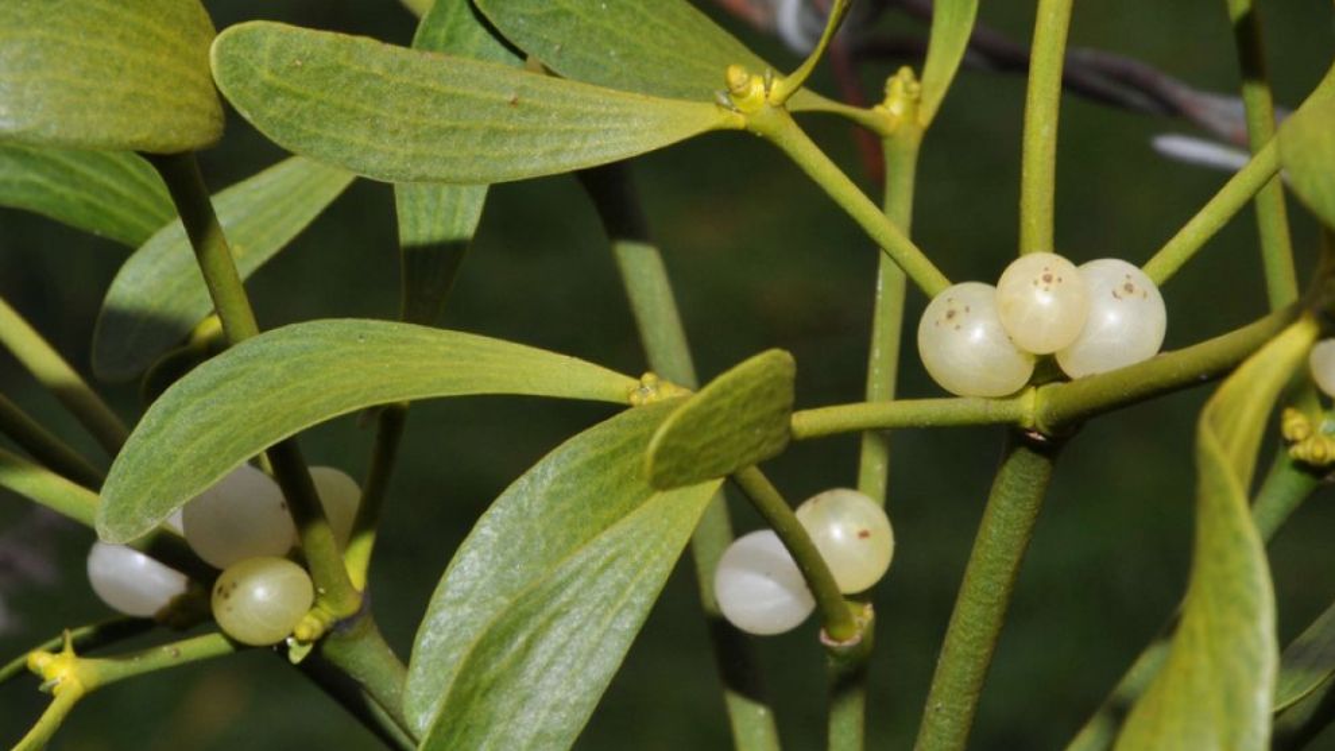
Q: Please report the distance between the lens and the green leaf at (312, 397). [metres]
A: It's roughly 0.175 metres from the lens.
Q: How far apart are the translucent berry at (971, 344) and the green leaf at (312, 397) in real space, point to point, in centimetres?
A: Estimated: 4.6 centimetres.
